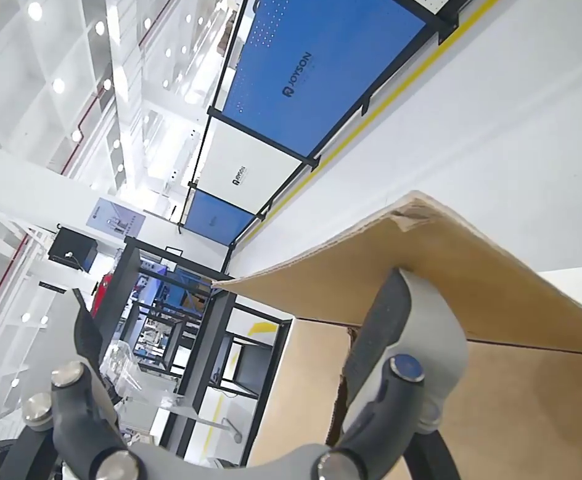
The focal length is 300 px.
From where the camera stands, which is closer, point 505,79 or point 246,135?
point 505,79

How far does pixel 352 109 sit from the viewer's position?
2584 mm

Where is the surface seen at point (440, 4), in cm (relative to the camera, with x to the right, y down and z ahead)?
(84.2, -132.6, 181.1)

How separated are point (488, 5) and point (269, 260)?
2582 millimetres

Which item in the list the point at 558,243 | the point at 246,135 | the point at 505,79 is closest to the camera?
the point at 558,243

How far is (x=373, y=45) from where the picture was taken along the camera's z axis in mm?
2100

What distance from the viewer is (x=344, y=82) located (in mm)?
2381

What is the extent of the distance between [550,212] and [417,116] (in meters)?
1.112

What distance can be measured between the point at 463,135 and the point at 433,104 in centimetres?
42.9

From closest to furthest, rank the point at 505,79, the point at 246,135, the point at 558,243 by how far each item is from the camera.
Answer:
the point at 558,243
the point at 505,79
the point at 246,135

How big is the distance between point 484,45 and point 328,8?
3.092ft

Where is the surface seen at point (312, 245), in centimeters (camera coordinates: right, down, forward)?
(14.7, 7.4, 249.0)

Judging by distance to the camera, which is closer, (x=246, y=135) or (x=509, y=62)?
(x=509, y=62)

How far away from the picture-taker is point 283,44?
2.193 metres

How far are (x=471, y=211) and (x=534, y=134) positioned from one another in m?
0.320

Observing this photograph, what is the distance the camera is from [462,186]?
1.340 metres

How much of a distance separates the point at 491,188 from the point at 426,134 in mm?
646

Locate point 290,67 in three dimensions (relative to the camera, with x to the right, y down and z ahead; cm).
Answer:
(-1.9, -129.9, 234.3)

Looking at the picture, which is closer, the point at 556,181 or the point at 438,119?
the point at 556,181

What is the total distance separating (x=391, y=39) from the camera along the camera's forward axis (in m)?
2.042

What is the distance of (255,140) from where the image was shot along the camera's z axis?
9.981 feet

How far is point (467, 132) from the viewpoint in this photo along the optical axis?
1.447m

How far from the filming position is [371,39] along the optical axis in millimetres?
2065
